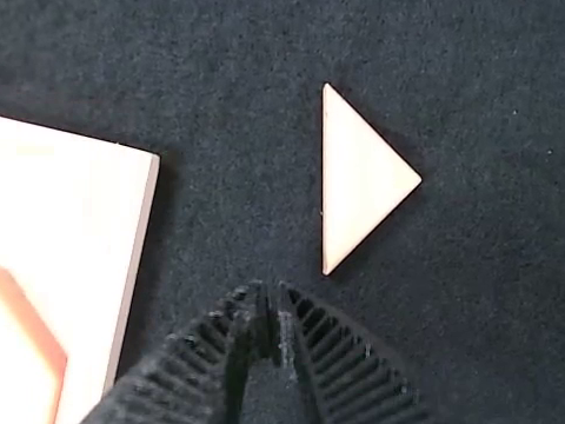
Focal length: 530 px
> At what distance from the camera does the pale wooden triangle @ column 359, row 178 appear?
14.1 centimeters.
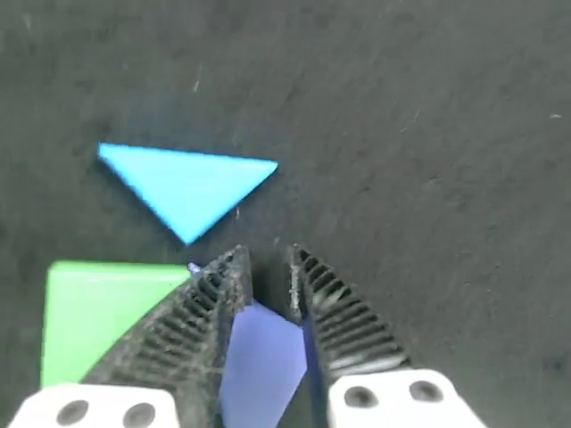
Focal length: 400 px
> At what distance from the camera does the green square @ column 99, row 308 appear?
11.6 centimeters.
